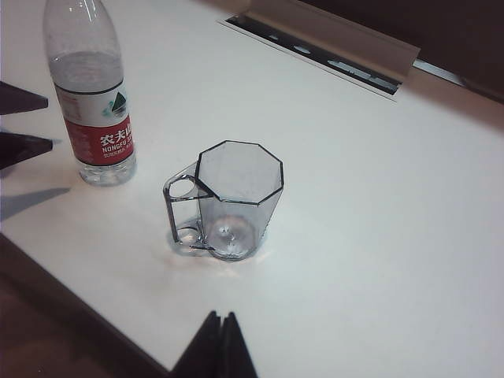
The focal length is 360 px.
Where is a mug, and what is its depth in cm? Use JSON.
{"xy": [235, 176], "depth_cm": 35.6}
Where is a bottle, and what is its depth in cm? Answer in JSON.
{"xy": [83, 53], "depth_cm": 30.1}
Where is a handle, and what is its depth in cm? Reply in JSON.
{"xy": [197, 193], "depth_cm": 29.8}
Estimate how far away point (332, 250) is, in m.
0.398
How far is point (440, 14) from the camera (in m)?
0.651
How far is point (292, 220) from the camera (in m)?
0.419
